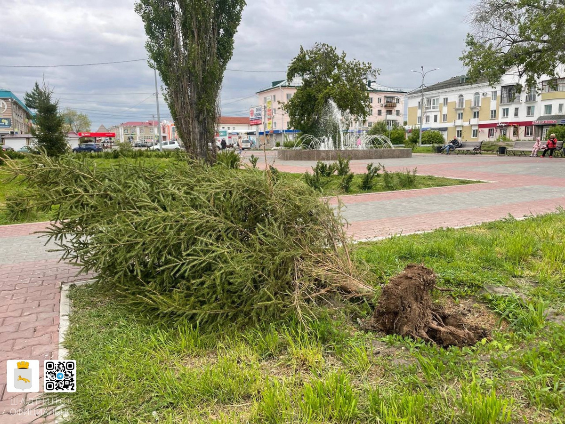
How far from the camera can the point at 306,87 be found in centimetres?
3953

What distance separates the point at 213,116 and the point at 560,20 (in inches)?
733

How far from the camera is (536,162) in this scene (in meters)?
21.7

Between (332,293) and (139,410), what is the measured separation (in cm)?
178

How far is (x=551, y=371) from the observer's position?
8.00 feet

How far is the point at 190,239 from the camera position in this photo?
11.1 ft

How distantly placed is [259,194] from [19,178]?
2406 millimetres

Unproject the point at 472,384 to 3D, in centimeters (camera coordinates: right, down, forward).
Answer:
(101, 92, 222)

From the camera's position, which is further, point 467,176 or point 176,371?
point 467,176

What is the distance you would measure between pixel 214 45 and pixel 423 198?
779 centimetres

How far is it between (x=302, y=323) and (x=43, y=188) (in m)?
2.83

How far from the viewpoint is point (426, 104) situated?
76938mm

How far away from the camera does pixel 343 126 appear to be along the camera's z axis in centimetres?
4022

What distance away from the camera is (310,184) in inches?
403

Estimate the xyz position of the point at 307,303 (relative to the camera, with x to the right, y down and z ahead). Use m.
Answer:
(0.20, 0.73, 3.33)

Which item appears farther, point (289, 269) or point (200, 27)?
point (200, 27)

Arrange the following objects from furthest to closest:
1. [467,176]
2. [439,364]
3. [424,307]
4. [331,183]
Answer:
[467,176], [331,183], [424,307], [439,364]

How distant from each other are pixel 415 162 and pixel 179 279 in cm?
2231

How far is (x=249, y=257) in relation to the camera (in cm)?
324

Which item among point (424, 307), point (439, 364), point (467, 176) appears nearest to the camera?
point (439, 364)

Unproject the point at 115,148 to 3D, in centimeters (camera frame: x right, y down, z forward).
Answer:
(-1749, -664, 4369)

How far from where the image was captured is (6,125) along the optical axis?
72.0 meters

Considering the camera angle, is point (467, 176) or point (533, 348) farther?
point (467, 176)
